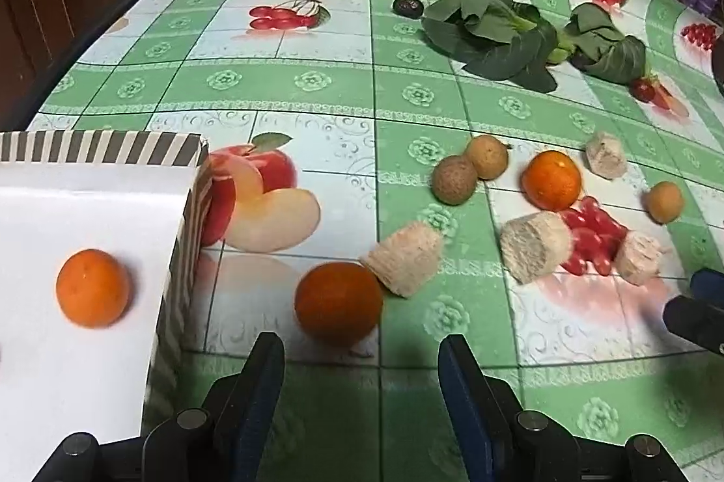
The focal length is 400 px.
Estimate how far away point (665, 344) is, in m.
0.162
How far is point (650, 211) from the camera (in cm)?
20.6
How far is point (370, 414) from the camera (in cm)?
13.8
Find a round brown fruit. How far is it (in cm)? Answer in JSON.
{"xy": [489, 157], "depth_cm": 19.0}
